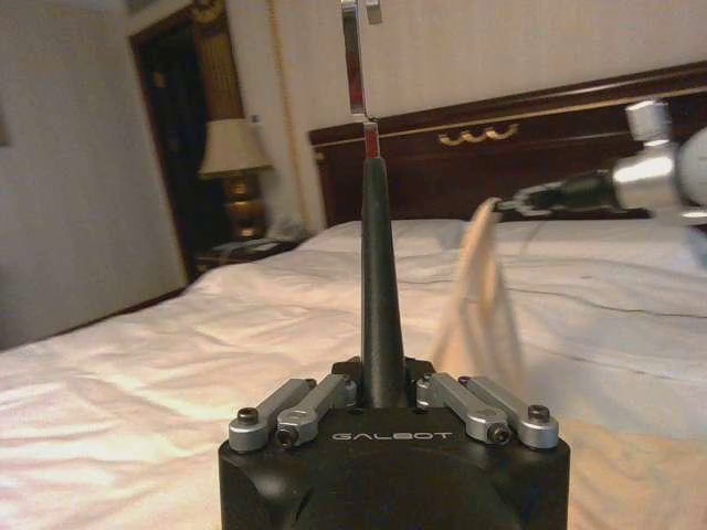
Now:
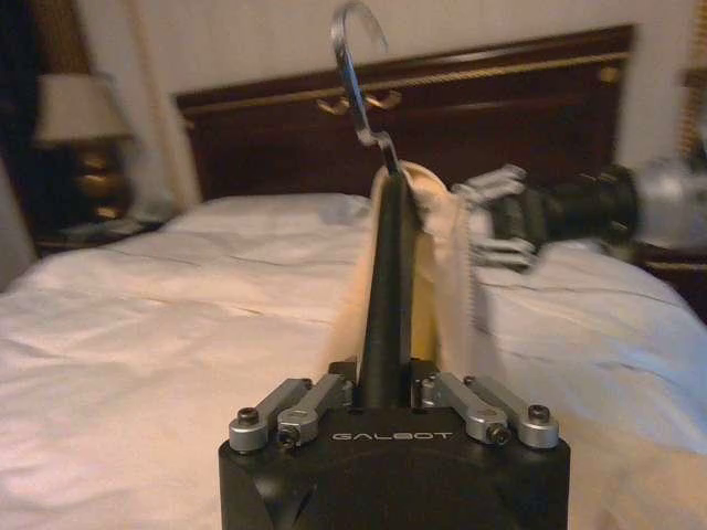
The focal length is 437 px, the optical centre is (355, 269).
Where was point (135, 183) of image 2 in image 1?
[271, 208]
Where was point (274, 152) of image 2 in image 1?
[395, 181]
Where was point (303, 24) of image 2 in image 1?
[427, 67]
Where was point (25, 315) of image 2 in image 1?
[201, 313]
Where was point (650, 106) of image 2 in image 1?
out of view
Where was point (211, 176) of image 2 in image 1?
[336, 201]
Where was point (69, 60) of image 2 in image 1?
[228, 108]
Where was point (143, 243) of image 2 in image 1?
[285, 260]
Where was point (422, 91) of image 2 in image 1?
[542, 122]
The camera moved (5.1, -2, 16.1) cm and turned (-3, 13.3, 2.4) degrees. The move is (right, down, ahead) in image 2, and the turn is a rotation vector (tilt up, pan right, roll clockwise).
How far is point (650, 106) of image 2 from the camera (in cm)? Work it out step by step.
In image 1: out of view, so can't triangulate
Depth by eye ≈ 147.8 cm
